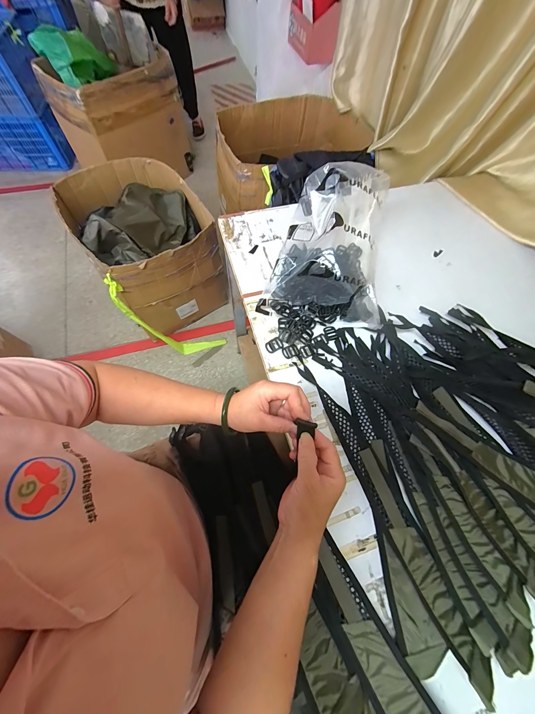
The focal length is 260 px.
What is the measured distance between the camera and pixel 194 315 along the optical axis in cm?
131.4

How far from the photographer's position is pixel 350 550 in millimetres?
405

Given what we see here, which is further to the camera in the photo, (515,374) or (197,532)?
(515,374)

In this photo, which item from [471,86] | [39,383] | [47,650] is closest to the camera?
[47,650]

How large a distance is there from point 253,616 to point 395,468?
30.6 cm

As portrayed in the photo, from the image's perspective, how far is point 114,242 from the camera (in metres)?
0.91

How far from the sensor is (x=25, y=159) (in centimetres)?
165.3

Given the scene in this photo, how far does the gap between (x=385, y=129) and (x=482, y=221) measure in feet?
2.25

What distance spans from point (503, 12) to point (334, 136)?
79.9cm

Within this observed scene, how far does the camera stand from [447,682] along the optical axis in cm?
34.4

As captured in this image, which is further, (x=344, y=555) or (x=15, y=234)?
(x=15, y=234)

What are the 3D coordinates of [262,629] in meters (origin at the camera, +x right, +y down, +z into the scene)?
(-0.005, 0.279, 0.266)

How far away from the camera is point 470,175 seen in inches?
32.06

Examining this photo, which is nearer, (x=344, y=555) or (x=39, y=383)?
(x=39, y=383)

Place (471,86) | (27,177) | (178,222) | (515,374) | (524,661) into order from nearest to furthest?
(524,661)
(515,374)
(471,86)
(178,222)
(27,177)

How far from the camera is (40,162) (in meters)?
1.69

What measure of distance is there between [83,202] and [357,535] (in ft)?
4.95

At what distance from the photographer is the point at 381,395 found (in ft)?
1.58

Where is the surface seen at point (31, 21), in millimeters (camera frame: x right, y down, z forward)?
(-1315, -1869, 1447)

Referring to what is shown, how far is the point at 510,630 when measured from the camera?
1.119ft

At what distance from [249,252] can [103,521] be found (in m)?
0.59

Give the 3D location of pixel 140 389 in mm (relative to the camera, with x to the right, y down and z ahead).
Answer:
(-177, 45, 361)

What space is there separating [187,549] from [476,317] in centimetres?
69.8
